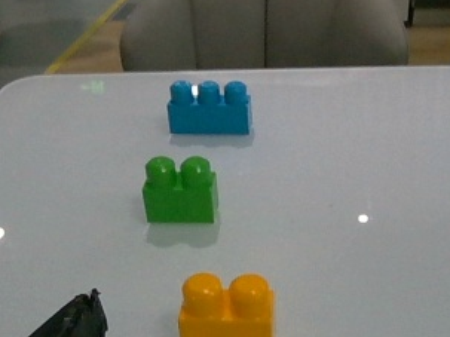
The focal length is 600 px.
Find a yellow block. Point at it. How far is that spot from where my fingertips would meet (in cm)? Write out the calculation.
Where the fingertips would meet: at (324, 285), depth ≈ 10.2 cm
Yellow block: at (226, 318), depth ≈ 39.5 cm
Ahead = object depth - fingertip depth = 39.5 - 10.2 = 29.3 cm
Right of the fingertips ≈ -4.0 cm
Down from the fingertips ≈ 8.4 cm
Total distance = sqrt(ahead^2 + right^2 + down^2) = sqrt(29.3^2 + (-4.0)^2 + 8.4^2) = 30.7 cm
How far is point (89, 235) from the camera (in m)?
0.550
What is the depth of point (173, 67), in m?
1.040
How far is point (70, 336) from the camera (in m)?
0.086
